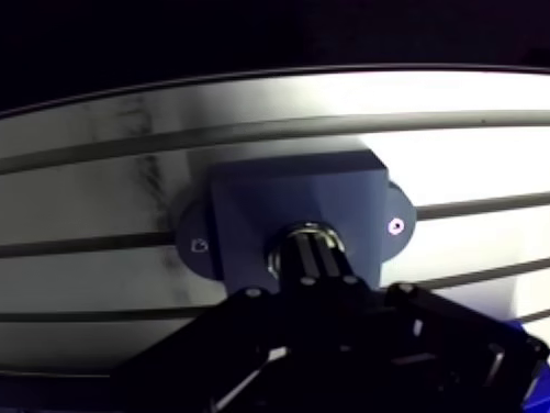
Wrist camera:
<question>Along the viewing direction, how far away is the spot at (372, 191)? A rough figure will do. Reply in plain English.</question>
<answer>Roughly 18 cm.</answer>
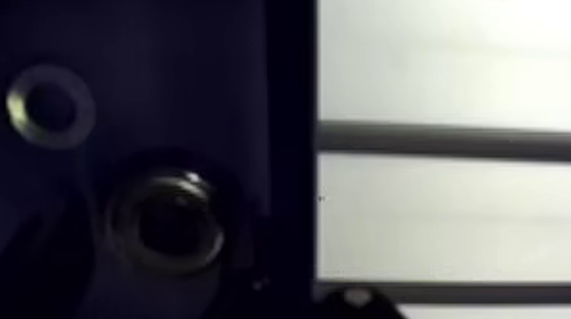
<question>Along the viewing direction, how far away is the spot at (375, 106)? A rough figure will do. Reply in plain English.</question>
<answer>Roughly 18 cm.</answer>
